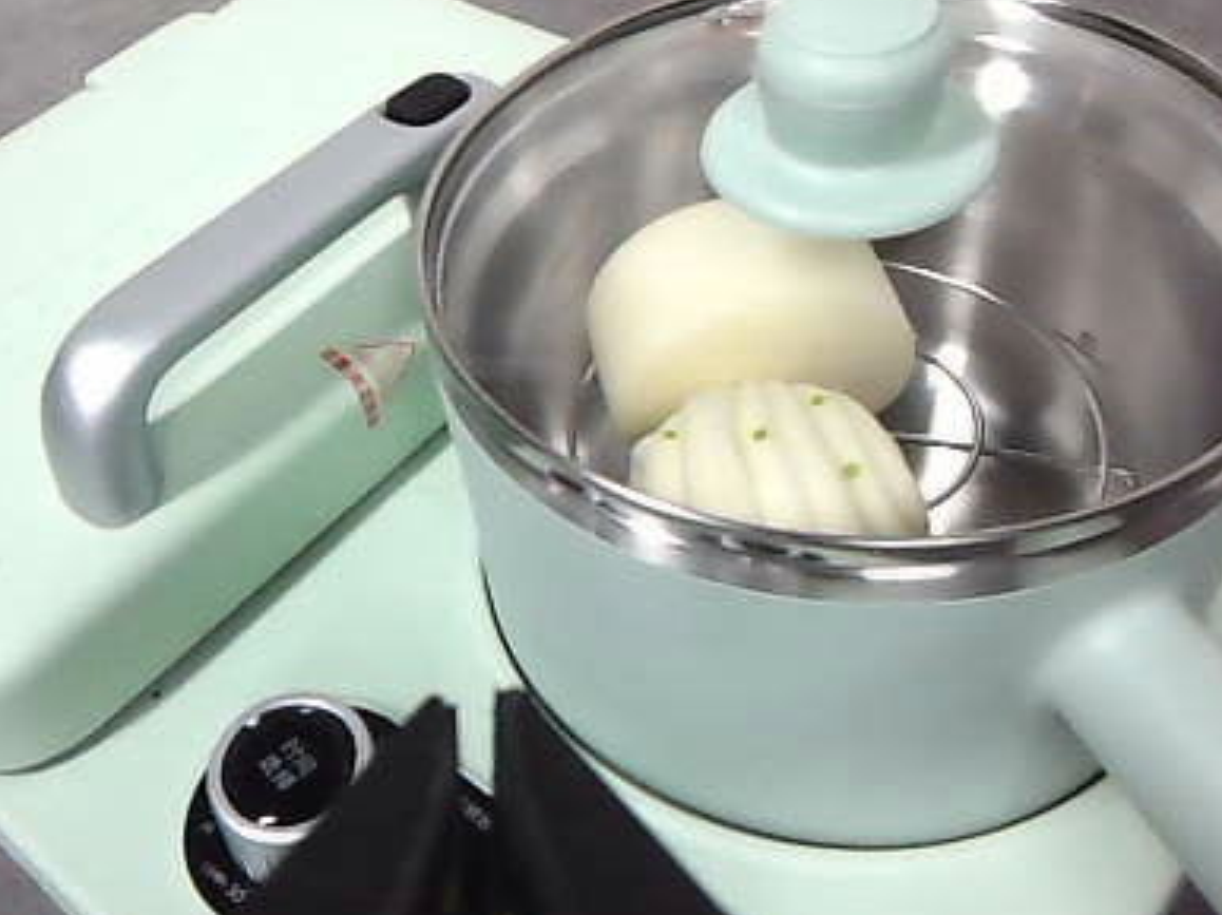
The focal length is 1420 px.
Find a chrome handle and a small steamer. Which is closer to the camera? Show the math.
Chrome handle: at (226, 296), depth: about 30.3 cm
Small steamer: at (872, 599), depth: about 21.5 cm
Depths: 21.5 < 30.3
Closer: small steamer
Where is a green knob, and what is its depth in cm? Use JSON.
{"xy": [853, 90], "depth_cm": 22.8}
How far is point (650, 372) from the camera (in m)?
0.286
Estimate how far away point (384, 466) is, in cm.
34.5
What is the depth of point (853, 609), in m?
0.216
